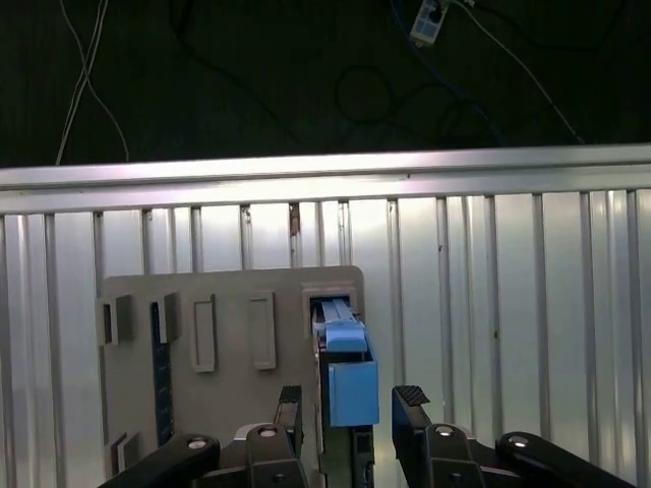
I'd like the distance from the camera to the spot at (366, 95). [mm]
About 1163 millimeters.
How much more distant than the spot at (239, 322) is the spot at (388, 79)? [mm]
Depth difference is 845 millimeters.
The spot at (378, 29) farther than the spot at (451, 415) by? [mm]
Roughly 829 millimeters farther from the camera.
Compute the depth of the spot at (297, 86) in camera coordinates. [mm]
I'd estimate 1162 millimeters.
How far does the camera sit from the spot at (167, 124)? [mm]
The depth is 1164 millimeters.
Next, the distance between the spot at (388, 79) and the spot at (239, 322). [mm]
approx 1037 millimeters
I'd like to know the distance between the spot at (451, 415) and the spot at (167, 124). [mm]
1120 millimeters
